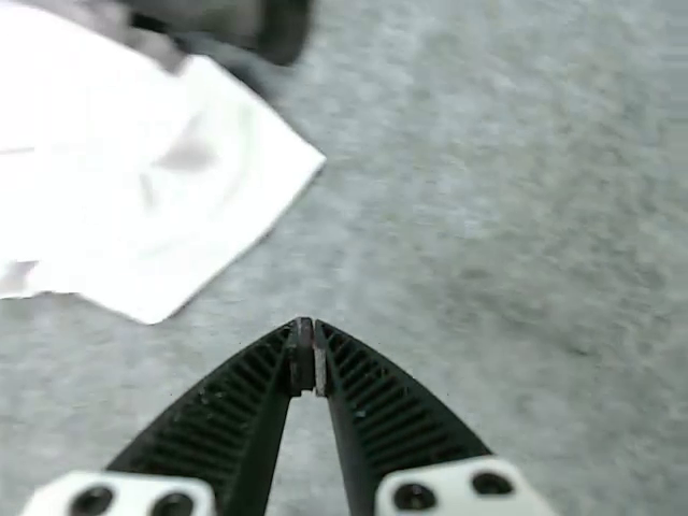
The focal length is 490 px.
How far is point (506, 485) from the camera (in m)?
0.07
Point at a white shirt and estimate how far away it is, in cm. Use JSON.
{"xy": [130, 194], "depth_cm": 20.1}
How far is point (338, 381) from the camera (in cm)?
10.3
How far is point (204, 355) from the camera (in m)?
0.20
